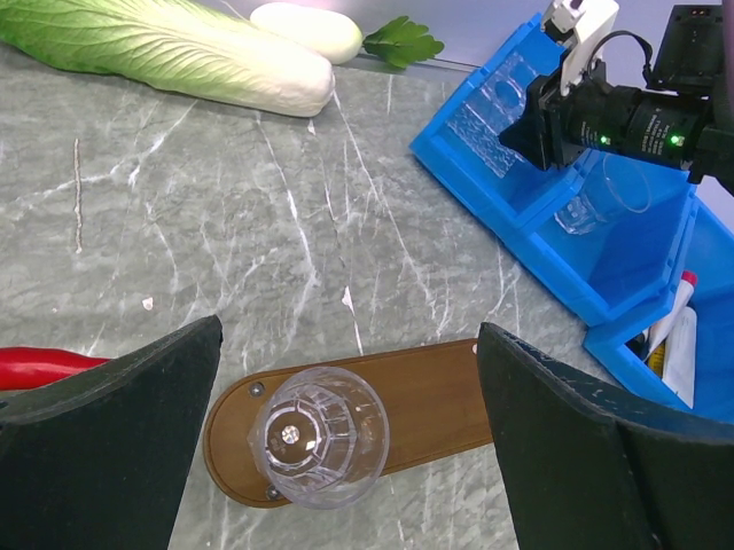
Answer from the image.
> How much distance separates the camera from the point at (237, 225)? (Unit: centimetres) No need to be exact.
42
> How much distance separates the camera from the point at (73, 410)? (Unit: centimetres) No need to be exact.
8
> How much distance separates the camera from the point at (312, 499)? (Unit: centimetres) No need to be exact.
27
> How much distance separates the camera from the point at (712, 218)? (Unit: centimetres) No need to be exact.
56
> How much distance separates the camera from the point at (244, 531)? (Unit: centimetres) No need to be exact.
34
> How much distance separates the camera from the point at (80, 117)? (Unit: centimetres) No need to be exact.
39
